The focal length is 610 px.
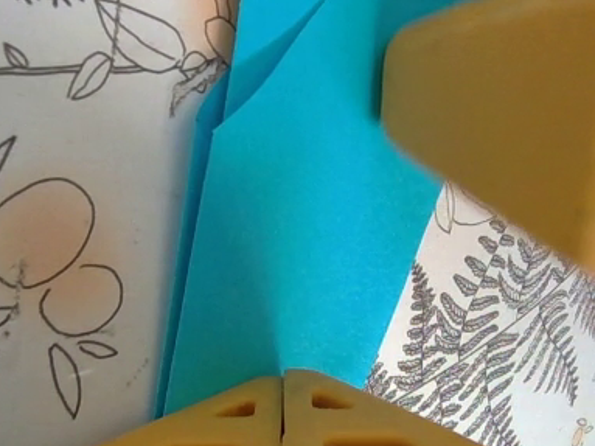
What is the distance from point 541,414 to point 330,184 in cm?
12.7

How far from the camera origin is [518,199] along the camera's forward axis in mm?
75

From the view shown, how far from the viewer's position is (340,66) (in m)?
0.085

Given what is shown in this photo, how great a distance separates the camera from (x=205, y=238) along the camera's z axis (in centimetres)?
7.8

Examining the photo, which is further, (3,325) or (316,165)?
(316,165)

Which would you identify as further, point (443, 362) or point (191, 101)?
point (443, 362)

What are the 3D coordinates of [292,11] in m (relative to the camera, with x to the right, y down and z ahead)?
(-0.001, -0.028, 0.078)

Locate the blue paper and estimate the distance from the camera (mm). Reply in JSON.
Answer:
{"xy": [306, 224], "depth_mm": 89}

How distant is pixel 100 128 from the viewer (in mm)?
66

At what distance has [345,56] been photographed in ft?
0.281

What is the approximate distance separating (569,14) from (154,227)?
52 millimetres

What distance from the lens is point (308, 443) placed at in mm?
72

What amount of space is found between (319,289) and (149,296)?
2.8cm

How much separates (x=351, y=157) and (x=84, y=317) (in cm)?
4.4

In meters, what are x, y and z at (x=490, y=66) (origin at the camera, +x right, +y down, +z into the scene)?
(0.023, -0.019, 0.073)

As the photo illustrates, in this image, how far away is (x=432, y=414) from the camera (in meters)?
0.135

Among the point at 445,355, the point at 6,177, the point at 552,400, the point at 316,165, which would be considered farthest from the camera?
the point at 552,400

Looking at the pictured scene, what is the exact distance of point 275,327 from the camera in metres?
0.091
